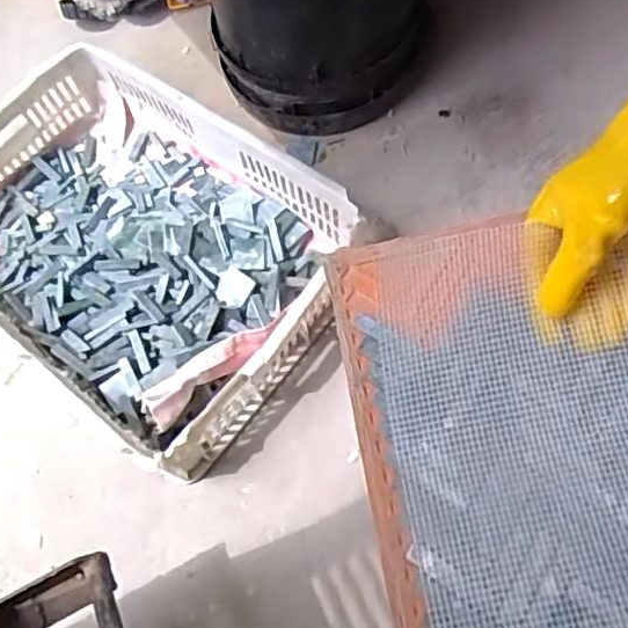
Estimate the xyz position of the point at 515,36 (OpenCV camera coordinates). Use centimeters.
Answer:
(35.2, -48.6, 117.4)

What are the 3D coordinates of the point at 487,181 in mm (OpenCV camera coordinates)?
(263, -204, 1042)

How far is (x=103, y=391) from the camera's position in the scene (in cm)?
88.4

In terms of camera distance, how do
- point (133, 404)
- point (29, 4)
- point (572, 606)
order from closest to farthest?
point (572, 606), point (133, 404), point (29, 4)

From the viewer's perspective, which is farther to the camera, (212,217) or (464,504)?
(212,217)

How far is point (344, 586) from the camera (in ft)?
2.878

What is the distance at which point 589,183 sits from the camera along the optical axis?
440mm

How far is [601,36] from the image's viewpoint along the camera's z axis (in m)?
1.132

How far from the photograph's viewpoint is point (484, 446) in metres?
0.488

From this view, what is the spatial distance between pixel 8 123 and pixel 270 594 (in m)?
0.738

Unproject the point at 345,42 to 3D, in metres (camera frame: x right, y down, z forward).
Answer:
(0.045, -0.382, 0.945)

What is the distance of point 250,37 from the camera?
3.031 ft

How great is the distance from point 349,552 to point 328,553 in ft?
0.085

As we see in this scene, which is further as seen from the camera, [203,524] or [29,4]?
[29,4]

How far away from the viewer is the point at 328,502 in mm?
913

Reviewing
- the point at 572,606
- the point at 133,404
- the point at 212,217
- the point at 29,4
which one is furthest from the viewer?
the point at 29,4

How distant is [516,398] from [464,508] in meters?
0.083

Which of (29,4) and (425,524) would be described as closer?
(425,524)

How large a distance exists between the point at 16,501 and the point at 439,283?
2.156 feet

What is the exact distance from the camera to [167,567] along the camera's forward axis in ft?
2.921

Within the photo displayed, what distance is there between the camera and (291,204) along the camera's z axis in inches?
39.12

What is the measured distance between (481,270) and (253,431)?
1.613 ft

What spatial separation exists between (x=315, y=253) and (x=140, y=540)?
43.7cm
